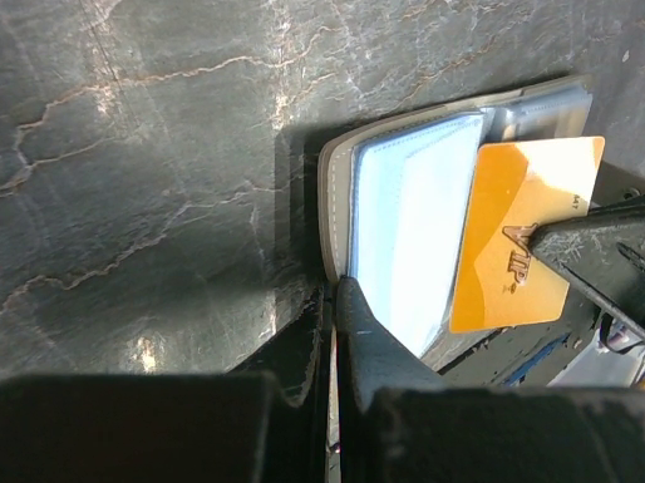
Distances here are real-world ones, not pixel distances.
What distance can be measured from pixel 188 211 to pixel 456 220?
10.2 cm

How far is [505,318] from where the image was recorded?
0.695ft

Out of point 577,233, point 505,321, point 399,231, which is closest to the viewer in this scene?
point 399,231

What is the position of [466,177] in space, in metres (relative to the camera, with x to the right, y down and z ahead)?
(0.051, -0.023, 0.171)

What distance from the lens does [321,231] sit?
0.138m

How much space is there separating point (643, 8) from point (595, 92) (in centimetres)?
4.7

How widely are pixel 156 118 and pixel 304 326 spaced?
5.3 centimetres

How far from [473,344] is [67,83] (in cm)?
24.0

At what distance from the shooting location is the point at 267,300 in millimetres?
145

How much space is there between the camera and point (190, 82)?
0.333ft

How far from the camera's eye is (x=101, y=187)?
99 mm

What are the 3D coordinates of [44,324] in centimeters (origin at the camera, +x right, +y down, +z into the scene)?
(-5.8, 1.7, 10.4)

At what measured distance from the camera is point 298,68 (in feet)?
0.384

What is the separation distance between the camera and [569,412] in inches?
1.26

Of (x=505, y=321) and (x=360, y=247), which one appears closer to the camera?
(x=360, y=247)

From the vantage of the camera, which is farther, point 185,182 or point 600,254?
point 600,254

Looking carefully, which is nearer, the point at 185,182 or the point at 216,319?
the point at 185,182

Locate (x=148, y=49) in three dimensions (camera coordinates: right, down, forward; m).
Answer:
(-0.033, -0.037, 0.093)

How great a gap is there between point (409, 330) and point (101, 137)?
0.131 metres

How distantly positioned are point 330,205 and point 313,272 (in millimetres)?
30

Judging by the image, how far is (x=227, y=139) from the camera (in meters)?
0.113

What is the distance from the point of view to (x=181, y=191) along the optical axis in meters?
0.111

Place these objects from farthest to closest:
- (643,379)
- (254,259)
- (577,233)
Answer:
(643,379), (577,233), (254,259)
